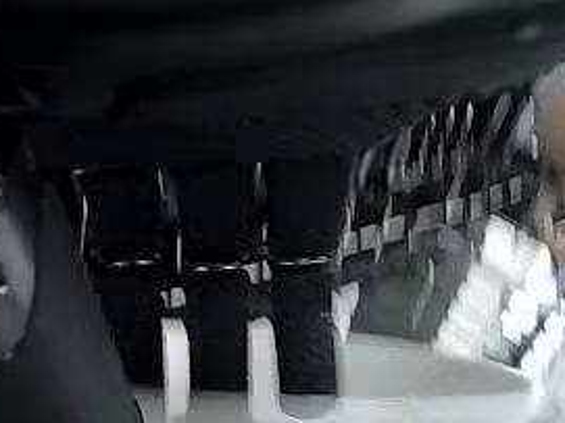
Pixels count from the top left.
Depth estimate for pixel (x=59, y=167), please.
(a) 6.9 centimetres (b) 10.7 centimetres
Answer: (a)
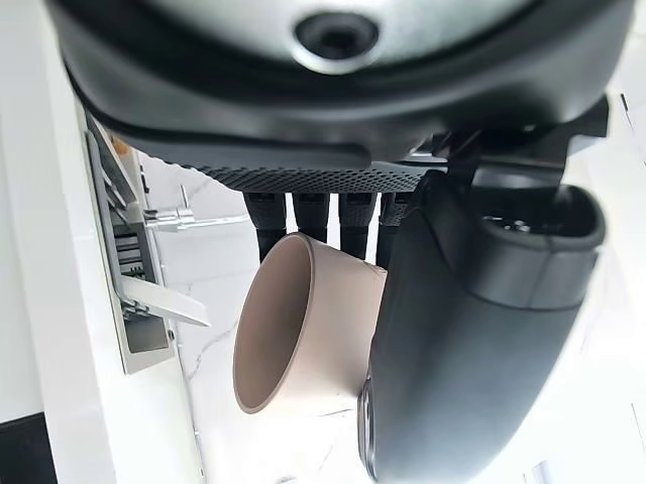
Depth estimate for pixel (x=110, y=422), please.
(a) 81.6 centimetres (b) 13.8 centimetres (c) 25.0 centimetres (d) 45.1 centimetres
Answer: (c)
